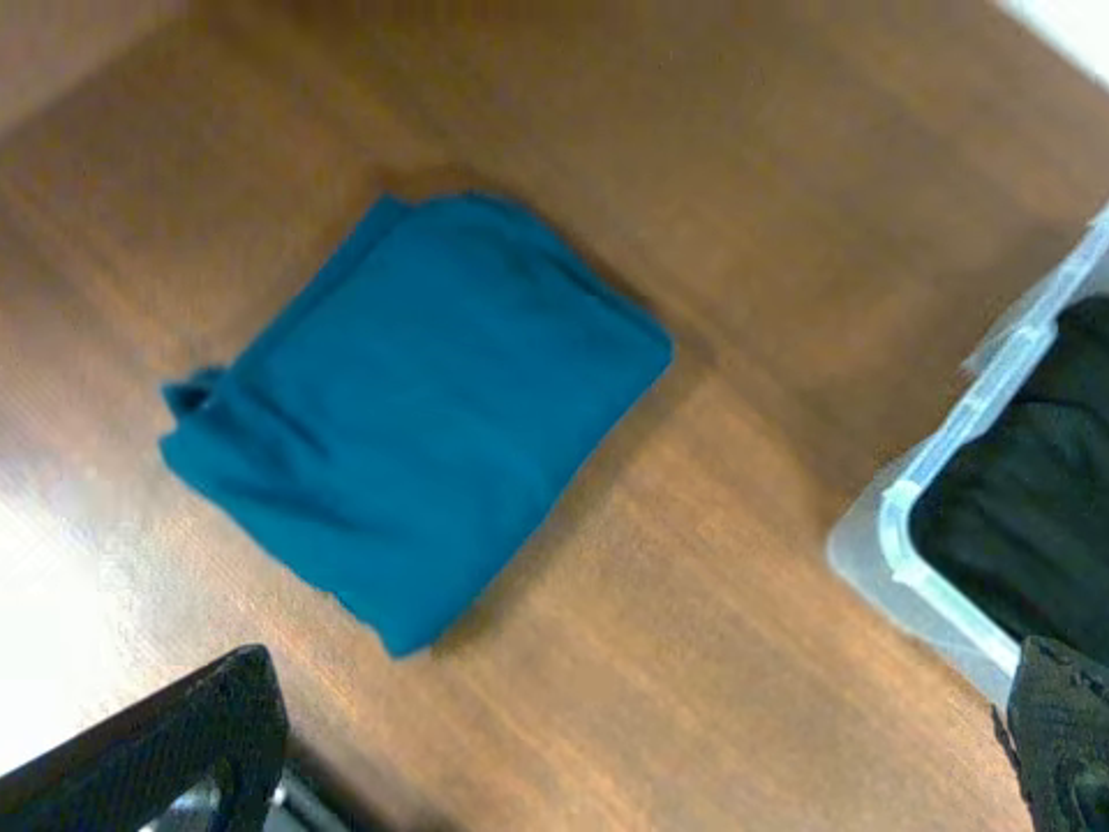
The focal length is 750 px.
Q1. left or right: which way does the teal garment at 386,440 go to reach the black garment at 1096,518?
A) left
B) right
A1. B

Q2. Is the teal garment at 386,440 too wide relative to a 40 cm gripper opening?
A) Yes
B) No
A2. B

